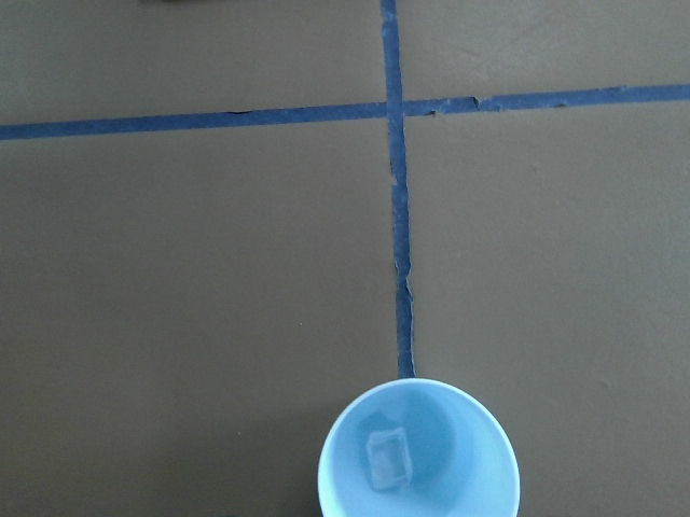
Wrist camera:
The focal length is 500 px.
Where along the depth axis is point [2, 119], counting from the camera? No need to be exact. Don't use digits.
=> three hundred nineteen millimetres
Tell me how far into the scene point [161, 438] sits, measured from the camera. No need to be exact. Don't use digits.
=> two hundred eighty-three millimetres
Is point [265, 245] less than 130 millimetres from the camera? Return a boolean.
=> false
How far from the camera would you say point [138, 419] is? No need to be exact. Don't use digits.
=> two hundred eighty-five millimetres
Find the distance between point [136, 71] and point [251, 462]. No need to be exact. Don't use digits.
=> two hundred forty-nine millimetres
